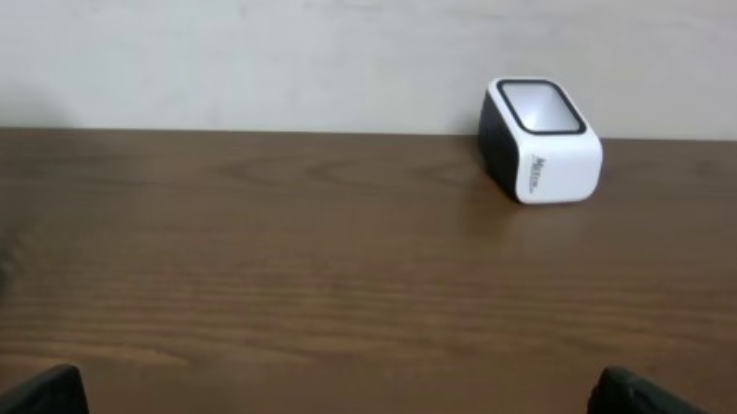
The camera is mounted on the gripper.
The z-distance from the camera to the spot at pixel (666, 387) is 33.5 cm.
Behind the spot at pixel (607, 333), at a greater camera distance, sits the spot at pixel (497, 187), by 17.2 cm.
As far as I can tell, the spot at pixel (413, 361) is 33.4 cm from the camera.
Comparing the spot at pixel (521, 406) and the spot at pixel (132, 247), the more distant object is the spot at pixel (132, 247).
The spot at pixel (197, 395) appears at a camera distance of 29.4 cm.
